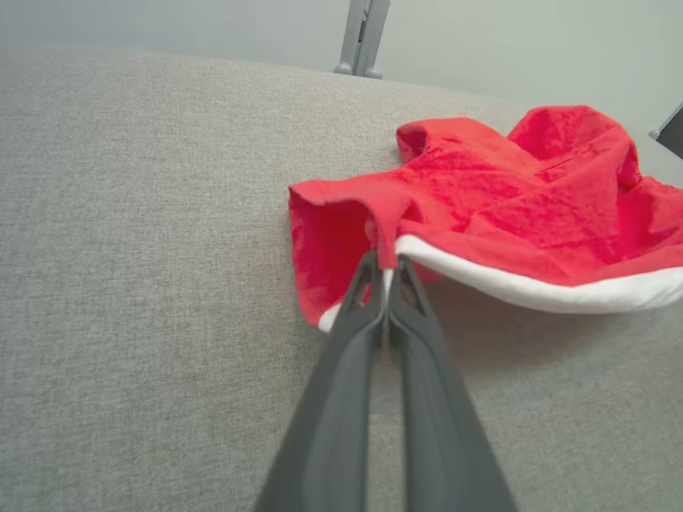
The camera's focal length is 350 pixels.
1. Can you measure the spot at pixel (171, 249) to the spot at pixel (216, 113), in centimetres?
14cm
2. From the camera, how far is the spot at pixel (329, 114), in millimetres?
305mm
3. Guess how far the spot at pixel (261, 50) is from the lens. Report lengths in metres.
0.68m
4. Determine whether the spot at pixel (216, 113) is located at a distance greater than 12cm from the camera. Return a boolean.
true
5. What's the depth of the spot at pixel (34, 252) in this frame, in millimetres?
173mm
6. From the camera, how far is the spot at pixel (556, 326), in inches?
8in
